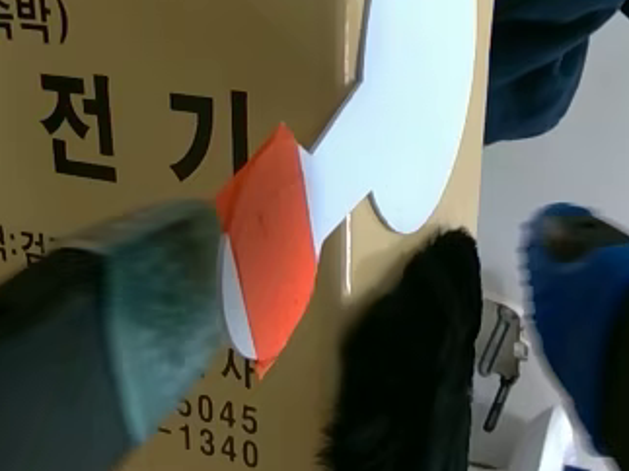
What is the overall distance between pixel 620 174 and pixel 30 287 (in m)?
1.636

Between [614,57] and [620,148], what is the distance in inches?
10.83

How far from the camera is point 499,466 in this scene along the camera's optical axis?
2.573 metres

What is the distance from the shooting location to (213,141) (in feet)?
0.446

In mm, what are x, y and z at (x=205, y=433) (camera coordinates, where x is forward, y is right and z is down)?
(158, -21, 39)

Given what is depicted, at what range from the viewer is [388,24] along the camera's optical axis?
5.16 inches

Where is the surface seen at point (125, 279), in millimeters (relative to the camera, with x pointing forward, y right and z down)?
(101, -23, 5)

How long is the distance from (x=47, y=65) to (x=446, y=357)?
3.69 inches

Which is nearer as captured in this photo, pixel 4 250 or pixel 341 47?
pixel 341 47

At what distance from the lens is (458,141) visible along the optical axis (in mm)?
179

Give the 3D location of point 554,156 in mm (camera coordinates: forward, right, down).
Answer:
(1614, 524, -173)

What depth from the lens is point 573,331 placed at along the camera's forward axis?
0.109 metres

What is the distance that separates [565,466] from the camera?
2.531m

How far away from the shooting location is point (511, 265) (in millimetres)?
2145

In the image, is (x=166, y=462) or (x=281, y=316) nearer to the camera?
(x=281, y=316)

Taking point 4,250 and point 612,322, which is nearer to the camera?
point 612,322

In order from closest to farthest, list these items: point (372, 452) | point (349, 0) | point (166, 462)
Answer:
1. point (349, 0)
2. point (372, 452)
3. point (166, 462)

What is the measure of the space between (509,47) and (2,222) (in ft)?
1.533

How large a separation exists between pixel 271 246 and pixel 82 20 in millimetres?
62

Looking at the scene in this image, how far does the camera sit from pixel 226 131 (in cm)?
13.4

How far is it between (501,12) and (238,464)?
1.474 feet

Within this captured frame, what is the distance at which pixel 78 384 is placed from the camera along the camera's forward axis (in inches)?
3.77

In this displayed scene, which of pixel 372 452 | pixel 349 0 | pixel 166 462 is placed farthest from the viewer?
pixel 166 462
